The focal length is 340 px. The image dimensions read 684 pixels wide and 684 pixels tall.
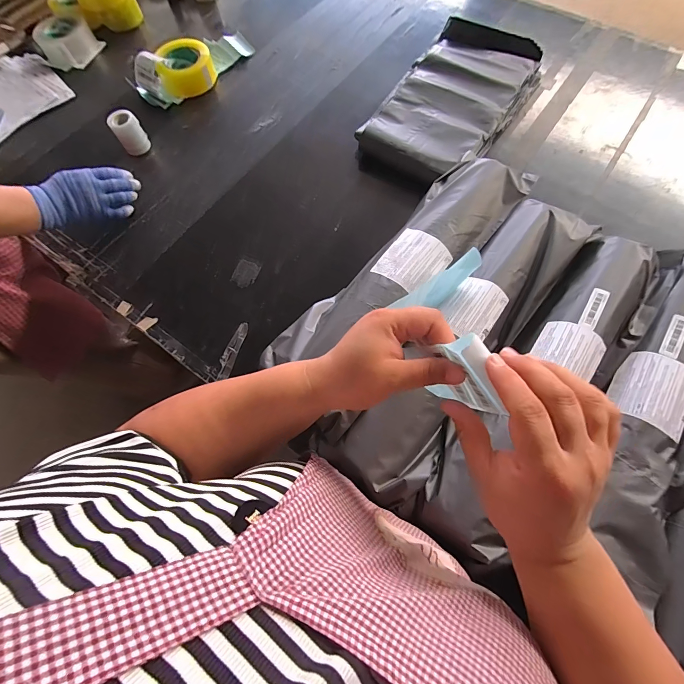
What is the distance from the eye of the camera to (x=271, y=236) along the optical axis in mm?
636

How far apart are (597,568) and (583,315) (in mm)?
337

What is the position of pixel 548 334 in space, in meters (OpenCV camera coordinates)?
(0.284, -0.011, 0.474)

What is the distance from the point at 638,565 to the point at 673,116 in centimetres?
85.1

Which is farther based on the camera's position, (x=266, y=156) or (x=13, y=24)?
(x=13, y=24)

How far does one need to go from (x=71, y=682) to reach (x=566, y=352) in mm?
518

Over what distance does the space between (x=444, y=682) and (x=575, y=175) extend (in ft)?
2.56

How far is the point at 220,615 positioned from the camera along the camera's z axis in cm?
17.2

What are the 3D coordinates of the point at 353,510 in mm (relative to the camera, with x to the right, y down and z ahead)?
(9, 137, 279)

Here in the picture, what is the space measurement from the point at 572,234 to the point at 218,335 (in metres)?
0.57

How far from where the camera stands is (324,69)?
79.2 cm

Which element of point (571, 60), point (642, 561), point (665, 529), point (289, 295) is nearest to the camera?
point (642, 561)

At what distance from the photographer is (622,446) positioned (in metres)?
0.41

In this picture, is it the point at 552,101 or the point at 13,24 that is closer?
the point at 552,101

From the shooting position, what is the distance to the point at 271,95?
2.527 feet

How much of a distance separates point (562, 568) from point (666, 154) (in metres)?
0.83

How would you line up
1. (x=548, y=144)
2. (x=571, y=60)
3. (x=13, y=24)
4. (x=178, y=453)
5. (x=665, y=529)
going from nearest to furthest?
(x=178, y=453) → (x=665, y=529) → (x=548, y=144) → (x=571, y=60) → (x=13, y=24)

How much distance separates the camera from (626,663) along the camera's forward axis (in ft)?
0.72

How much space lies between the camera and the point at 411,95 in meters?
0.69

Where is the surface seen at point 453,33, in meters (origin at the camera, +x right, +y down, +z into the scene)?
(0.246, -0.683, 0.763)

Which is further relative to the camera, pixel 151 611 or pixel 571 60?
pixel 571 60

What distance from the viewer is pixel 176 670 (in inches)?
5.85

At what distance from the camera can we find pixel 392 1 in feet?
2.87
